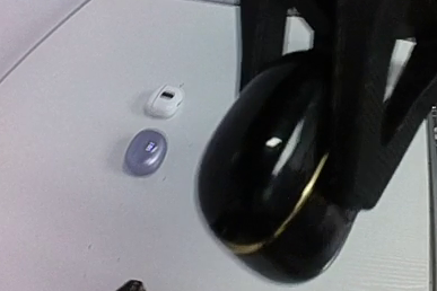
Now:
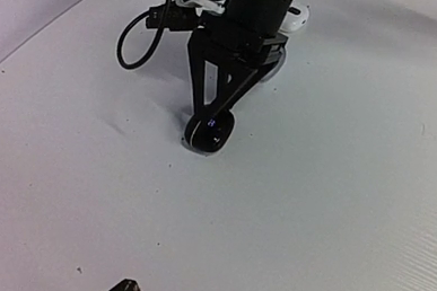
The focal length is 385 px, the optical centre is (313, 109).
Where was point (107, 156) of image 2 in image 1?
[27, 276]
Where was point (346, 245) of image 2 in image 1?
out of view
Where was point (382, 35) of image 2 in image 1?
hidden
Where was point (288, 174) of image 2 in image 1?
[195, 259]
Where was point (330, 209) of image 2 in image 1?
[241, 284]
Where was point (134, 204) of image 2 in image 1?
out of view
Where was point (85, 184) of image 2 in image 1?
out of view
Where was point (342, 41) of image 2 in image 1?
[220, 114]
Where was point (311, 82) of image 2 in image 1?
[197, 164]
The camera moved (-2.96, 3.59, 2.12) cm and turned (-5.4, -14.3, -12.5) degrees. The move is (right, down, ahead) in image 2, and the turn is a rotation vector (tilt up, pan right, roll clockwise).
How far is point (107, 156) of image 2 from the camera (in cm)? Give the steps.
Same point in image 1: (27, 276)
Lens distortion: too large to triangulate
Estimated depth ≈ 37.0 cm
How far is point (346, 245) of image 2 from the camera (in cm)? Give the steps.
Same point in image 1: out of view, so can't triangulate
Estimated depth ≈ 33.8 cm
